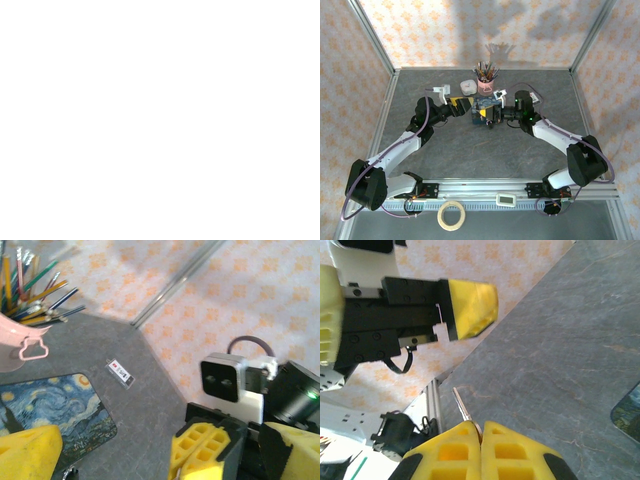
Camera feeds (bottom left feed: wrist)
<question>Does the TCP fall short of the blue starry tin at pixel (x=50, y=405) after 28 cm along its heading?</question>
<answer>no</answer>
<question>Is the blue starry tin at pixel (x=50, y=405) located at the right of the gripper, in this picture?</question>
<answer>no</answer>
